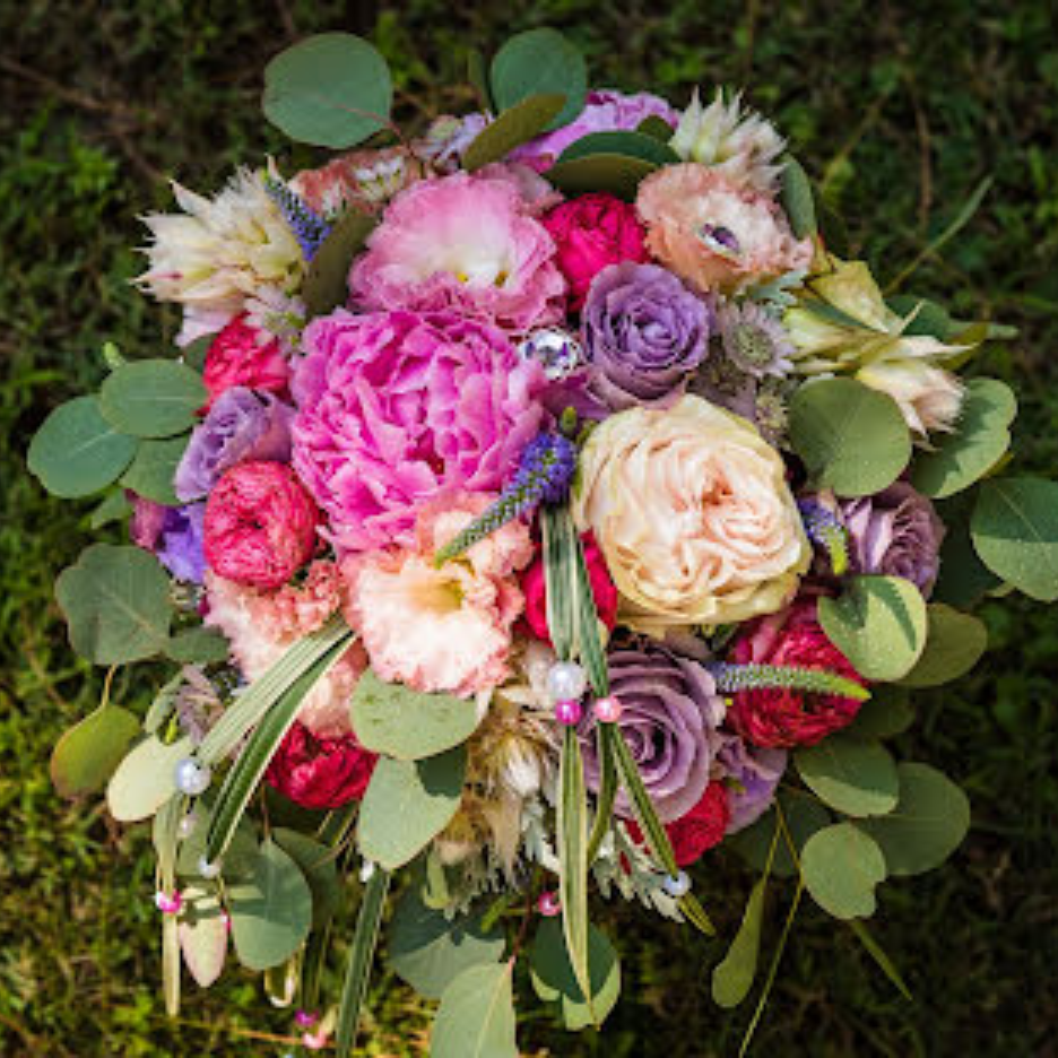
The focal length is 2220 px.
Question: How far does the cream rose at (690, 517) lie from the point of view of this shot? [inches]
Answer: approximately 30.4 in

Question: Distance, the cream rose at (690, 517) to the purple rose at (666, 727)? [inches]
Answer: approximately 3.3 in

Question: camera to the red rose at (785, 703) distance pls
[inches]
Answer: approximately 32.1 in

